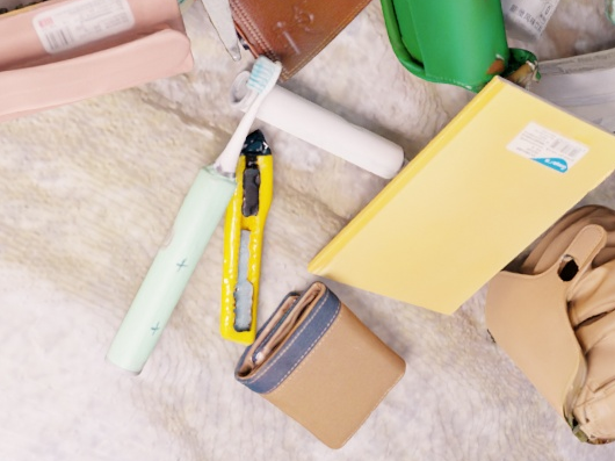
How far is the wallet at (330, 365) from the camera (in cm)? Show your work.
Endpoints: (268, 317), (376, 408)
Physical span ≈ 10.2 cm
Apparent span = √((376 - 268)² + (408 - 317)²) = 141 px
Focal length ≈ 1060 px
Depth = focal length · physical span / apparent span = 1060 · 10.2 / 141 = 76.7 cm
